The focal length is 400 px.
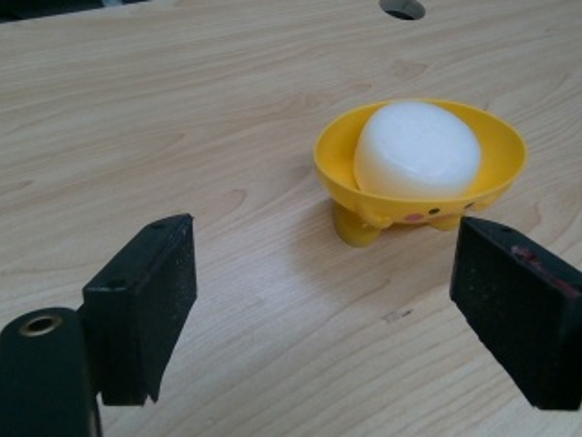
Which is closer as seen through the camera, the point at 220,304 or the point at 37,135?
the point at 220,304

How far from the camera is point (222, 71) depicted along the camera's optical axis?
320 mm

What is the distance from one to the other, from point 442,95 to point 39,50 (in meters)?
0.332

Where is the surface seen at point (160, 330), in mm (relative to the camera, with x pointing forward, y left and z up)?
(78, 26, -22)

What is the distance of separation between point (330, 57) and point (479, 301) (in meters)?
0.306

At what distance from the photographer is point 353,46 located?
365 mm

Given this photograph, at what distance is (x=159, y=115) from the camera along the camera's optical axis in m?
0.284

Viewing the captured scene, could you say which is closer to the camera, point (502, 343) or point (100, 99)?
point (502, 343)

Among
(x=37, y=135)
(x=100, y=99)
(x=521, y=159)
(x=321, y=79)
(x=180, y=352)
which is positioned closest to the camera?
(x=180, y=352)

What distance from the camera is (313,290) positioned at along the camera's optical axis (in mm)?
223

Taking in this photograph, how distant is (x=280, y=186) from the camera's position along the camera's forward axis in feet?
0.858

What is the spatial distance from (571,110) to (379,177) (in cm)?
26.1

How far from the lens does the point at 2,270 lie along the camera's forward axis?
0.676 feet

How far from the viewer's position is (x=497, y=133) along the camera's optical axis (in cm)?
24.0

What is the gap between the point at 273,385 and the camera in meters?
0.192

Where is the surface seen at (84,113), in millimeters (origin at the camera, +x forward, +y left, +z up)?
(276, 146, 74)

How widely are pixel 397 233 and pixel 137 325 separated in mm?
207

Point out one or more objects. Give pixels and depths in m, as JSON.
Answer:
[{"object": "small yellow plastic bowl-shaped dish", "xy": [337, 164], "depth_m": 0.227}]
